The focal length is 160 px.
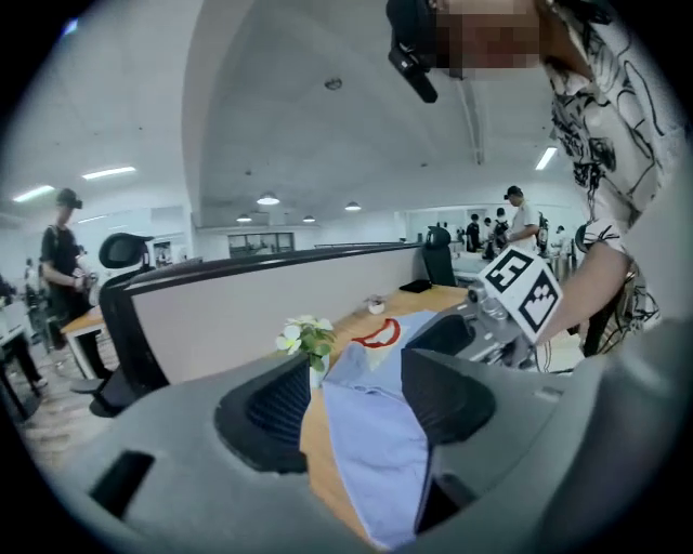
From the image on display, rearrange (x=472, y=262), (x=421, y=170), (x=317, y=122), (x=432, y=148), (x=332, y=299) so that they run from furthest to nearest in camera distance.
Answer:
(x=421, y=170) > (x=432, y=148) > (x=317, y=122) > (x=472, y=262) > (x=332, y=299)

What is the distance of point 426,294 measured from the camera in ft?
2.771

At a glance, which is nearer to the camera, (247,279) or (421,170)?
(247,279)

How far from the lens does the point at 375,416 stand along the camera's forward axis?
0.220 metres

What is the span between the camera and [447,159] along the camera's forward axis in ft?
13.013

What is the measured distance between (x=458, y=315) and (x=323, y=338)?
23.5 cm

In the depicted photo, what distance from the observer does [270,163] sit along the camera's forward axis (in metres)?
3.641

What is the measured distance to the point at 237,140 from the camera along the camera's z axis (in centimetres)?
241.3

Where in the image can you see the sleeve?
(374, 434)

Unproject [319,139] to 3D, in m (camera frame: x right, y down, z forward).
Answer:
(-0.752, -3.069, 3.065)

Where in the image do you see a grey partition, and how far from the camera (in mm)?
(272, 304), 404 mm

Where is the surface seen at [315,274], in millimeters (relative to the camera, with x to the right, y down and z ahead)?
(-116, 1, 502)

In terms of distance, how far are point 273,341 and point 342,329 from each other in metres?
0.229

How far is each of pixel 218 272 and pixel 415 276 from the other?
1157mm

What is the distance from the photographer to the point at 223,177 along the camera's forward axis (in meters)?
3.580

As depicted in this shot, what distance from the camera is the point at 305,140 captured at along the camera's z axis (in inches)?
119.23

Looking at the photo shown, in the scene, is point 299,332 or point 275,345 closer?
point 299,332

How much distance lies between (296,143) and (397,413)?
14.883ft

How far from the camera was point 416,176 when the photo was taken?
4.917 metres
